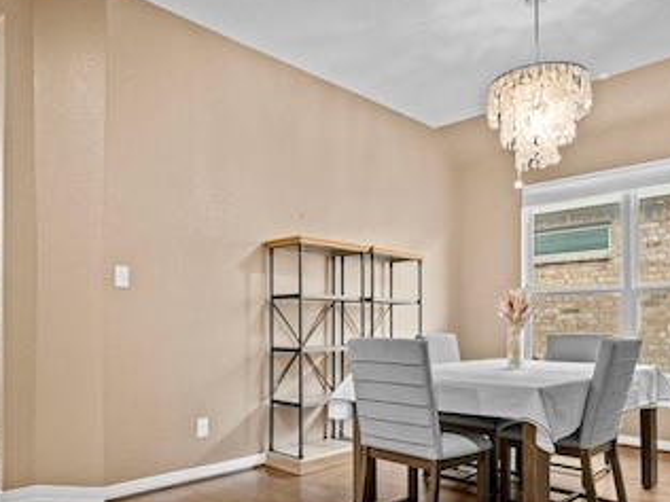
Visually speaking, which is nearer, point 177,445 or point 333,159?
point 177,445

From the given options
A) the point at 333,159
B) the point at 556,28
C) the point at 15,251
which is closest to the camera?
the point at 15,251

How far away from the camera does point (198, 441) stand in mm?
3482

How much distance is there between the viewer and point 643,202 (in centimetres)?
489

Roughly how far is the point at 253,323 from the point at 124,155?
4.54 feet

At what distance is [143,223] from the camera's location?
3359mm

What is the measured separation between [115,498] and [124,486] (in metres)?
0.09

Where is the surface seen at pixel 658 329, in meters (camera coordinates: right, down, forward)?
(2.53, 0.65, 4.73)

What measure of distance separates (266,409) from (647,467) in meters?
2.38

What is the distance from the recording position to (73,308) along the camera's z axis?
308 cm

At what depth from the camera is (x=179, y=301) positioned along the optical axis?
3496 millimetres

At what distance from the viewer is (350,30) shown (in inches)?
154

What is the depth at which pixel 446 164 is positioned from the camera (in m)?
5.88

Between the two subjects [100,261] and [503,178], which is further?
[503,178]

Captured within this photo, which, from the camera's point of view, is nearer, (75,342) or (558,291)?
(75,342)

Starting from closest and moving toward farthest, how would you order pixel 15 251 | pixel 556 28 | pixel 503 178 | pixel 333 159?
pixel 15 251, pixel 556 28, pixel 333 159, pixel 503 178

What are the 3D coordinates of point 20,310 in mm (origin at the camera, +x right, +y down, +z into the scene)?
(-1718, 326, 2991)

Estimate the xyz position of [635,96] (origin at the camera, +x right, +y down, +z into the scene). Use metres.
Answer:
(2.23, -1.13, 4.72)

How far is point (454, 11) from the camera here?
369 centimetres

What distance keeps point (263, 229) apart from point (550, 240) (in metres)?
2.72

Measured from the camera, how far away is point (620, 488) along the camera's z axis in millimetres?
2894

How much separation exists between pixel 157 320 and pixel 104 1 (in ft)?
5.97

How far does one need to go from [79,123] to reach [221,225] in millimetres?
1045
